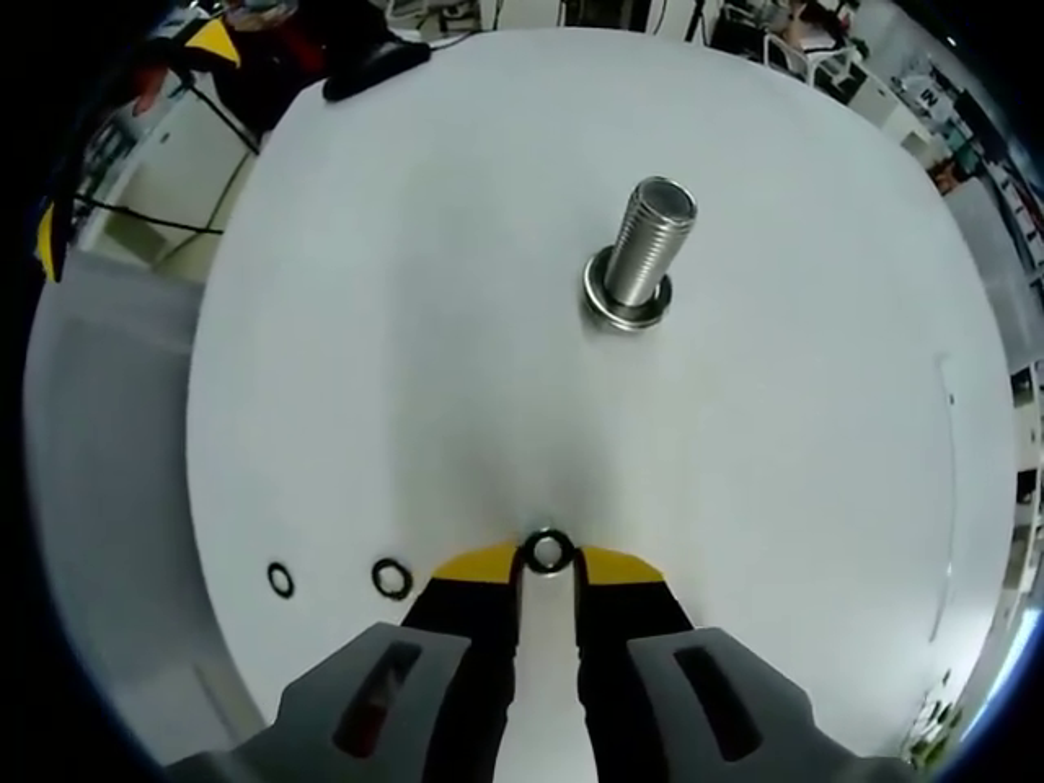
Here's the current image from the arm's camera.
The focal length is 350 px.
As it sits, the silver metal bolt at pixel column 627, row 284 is 2.6 inches tall.
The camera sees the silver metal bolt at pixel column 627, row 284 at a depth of 4.4 inches.
